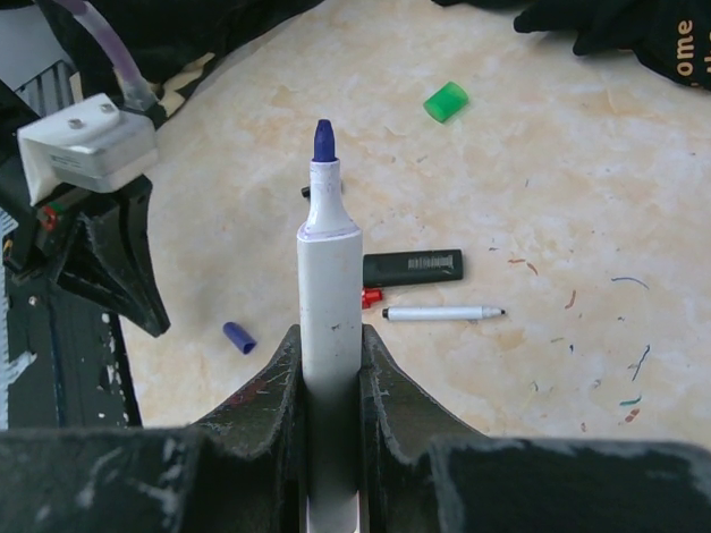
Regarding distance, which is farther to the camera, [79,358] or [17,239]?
[79,358]

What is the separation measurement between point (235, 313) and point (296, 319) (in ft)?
0.194

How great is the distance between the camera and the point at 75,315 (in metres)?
0.468

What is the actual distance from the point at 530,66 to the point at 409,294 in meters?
0.234

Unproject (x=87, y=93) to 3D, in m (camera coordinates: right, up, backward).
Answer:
(-0.306, 0.198, -0.554)

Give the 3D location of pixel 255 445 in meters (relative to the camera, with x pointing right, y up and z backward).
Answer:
(-0.013, -0.024, -0.065)

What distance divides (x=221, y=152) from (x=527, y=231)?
1.060 ft

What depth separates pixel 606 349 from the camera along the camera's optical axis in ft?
0.996

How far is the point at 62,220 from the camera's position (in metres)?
0.261

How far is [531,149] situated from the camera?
0.389m

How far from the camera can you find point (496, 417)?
0.307 m

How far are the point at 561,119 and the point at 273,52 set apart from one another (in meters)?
0.337

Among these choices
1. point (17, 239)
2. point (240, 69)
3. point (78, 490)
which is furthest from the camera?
point (240, 69)

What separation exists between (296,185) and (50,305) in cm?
27.8

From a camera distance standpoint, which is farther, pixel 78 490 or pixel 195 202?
pixel 195 202

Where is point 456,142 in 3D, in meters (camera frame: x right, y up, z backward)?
(0.085, 0.105, -0.416)

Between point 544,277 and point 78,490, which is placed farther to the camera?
point 544,277

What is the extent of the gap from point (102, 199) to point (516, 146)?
30.3cm

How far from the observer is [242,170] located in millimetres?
490

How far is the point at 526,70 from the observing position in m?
0.427

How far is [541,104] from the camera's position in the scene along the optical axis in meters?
0.405

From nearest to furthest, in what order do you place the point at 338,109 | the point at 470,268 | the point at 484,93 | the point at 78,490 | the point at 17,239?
1. the point at 78,490
2. the point at 17,239
3. the point at 470,268
4. the point at 484,93
5. the point at 338,109

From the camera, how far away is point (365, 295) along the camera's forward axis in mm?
372
